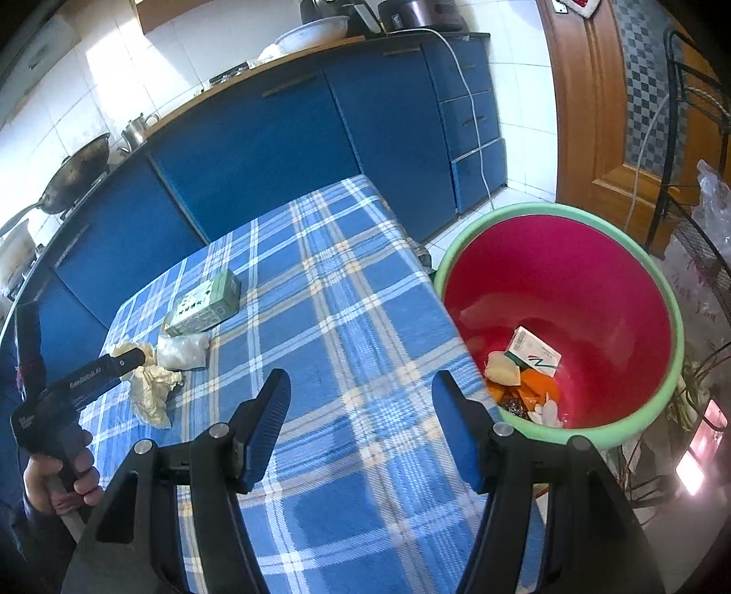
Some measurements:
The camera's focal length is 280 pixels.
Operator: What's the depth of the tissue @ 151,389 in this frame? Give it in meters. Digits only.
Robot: 0.185
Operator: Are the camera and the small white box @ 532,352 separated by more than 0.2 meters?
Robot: Yep
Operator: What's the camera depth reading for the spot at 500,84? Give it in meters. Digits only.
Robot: 0.805
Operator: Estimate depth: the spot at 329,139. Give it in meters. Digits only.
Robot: 0.648
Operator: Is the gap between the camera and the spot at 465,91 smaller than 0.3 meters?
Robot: Nope
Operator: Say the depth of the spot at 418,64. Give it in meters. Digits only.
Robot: 0.637
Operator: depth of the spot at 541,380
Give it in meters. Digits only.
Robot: 0.325
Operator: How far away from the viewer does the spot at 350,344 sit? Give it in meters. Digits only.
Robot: 0.193
